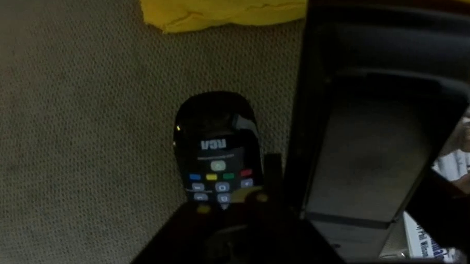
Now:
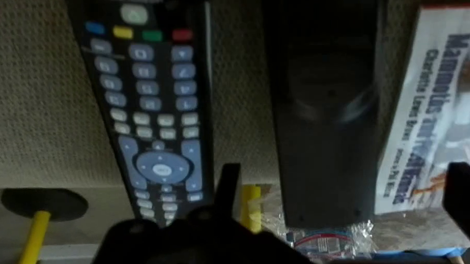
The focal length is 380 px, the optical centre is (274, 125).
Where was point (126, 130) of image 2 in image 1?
hidden
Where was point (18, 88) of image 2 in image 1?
[145, 229]
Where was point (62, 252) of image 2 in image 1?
out of view
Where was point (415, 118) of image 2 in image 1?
hidden
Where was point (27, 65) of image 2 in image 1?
[149, 212]
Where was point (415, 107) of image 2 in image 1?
hidden
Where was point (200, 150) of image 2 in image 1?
hidden
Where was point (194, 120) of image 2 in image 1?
hidden
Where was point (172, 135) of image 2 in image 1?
hidden
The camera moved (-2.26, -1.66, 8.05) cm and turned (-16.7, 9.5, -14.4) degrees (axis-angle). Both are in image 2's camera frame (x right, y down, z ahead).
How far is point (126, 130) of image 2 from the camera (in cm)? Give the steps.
In image 1: hidden, so can't triangulate
Depth ≈ 16.2 cm
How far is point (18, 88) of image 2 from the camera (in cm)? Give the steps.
In image 1: (145, 229)
Lens distortion: small
Corrected for the turn = (145, 229) rotated by (16.7, -9.5, 14.4) degrees = (65, 75)
Disparity in x = 65 - 18 = 47 px
Pixels from centre = 65 - 274 = -209 px
Depth = (focal length × move right - pixels from centre × move ahead) / disparity = (380 × (-2.26) - (-209) × 8.05) / 47 = (-858.8 - (-1682.45)) / 47 = 823.65 / 47 = 17.5 cm
